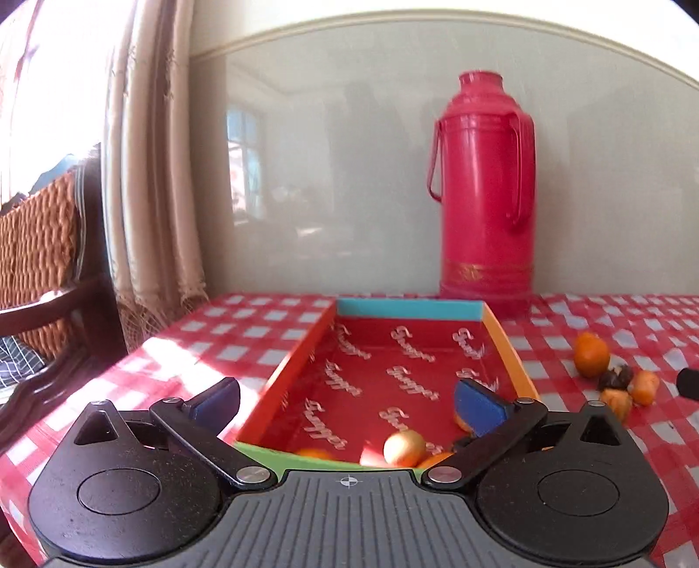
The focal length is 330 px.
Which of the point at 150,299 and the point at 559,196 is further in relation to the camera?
the point at 150,299

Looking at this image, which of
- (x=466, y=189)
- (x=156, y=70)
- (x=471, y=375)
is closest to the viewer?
(x=471, y=375)

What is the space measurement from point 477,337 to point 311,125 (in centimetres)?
46.9

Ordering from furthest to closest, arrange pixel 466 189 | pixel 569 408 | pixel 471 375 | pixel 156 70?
pixel 156 70
pixel 466 189
pixel 471 375
pixel 569 408

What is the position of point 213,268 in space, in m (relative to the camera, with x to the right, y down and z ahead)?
(-0.294, -0.073, 0.665)

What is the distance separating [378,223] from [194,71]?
55.6cm

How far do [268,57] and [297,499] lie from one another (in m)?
0.718

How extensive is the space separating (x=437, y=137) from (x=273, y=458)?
0.452m

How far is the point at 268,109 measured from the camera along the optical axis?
545mm

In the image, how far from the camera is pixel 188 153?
54.5 centimetres

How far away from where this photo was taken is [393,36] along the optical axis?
45.7 cm

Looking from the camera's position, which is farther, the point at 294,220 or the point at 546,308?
the point at 294,220

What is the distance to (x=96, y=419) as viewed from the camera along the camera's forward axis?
70 millimetres

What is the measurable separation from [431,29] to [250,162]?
44.7 cm

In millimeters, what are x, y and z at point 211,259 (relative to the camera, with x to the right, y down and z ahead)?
(-299, -93, 661)

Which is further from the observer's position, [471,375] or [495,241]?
[495,241]

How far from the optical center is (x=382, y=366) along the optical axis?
1.083 ft

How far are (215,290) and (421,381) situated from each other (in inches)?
21.18

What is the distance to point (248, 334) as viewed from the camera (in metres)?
0.422

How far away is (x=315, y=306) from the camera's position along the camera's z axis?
20.58 inches

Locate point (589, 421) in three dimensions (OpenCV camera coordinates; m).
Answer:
(0.071, 0.036, 0.073)

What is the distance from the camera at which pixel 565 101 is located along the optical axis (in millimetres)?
426

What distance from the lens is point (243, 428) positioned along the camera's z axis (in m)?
0.158
